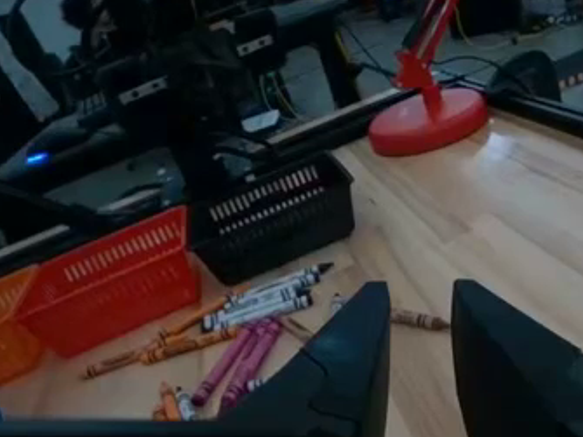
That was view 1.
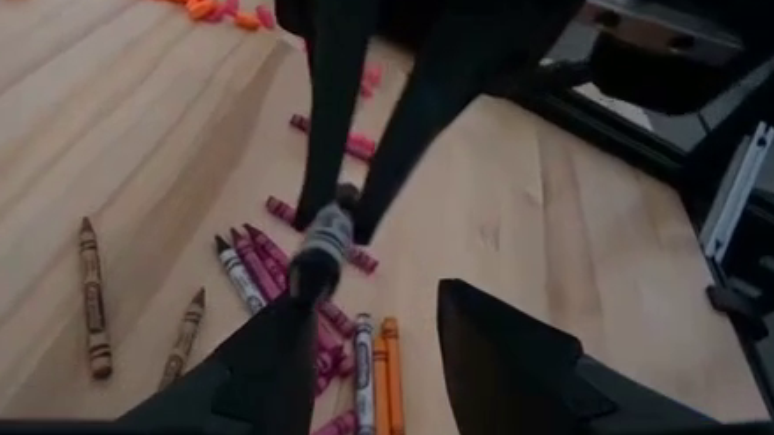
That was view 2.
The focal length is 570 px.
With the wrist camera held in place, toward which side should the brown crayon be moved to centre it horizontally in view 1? Right.
